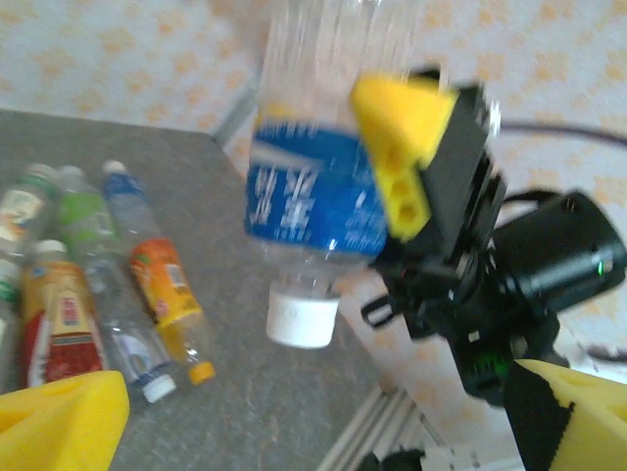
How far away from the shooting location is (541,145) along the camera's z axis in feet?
2.053

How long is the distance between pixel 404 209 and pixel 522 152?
0.594m

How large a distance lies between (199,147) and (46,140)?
0.332 m

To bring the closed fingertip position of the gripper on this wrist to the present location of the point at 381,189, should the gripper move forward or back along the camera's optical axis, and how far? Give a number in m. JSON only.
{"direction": "forward", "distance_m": 0.058}

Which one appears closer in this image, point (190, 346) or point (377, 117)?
point (377, 117)

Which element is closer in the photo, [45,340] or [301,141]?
[301,141]

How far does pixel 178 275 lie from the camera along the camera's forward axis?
0.529 metres

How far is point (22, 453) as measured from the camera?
0.064m

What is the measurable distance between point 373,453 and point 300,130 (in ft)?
2.078

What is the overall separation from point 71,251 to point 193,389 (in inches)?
9.17

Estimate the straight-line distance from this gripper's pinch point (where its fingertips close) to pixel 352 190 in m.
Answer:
0.075

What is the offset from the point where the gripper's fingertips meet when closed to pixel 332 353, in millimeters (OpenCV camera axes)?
(45, 192, 651)

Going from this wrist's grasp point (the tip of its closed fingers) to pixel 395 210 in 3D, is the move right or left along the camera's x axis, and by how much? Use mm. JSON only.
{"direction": "right", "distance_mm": 34}

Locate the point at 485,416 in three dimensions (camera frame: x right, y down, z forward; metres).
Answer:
(0.348, 0.354, 0.752)

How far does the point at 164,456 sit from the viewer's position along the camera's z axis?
43.1 cm

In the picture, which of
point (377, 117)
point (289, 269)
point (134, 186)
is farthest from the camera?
point (134, 186)

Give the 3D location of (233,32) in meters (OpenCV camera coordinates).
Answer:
(-0.145, -0.392, 0.739)

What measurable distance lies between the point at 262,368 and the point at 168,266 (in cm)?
21.9

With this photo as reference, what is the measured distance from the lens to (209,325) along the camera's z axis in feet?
1.936

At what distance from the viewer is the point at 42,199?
0.465 metres

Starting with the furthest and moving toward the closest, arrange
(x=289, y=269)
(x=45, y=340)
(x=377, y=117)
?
(x=45, y=340), (x=289, y=269), (x=377, y=117)

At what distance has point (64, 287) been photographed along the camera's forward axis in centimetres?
40.7

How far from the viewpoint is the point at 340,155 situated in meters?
0.144

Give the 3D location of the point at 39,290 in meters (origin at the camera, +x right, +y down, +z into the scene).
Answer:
(-0.279, 0.056, 0.396)

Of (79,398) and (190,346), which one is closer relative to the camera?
(79,398)

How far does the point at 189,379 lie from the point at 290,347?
0.688 ft

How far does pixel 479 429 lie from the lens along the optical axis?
76.1 cm
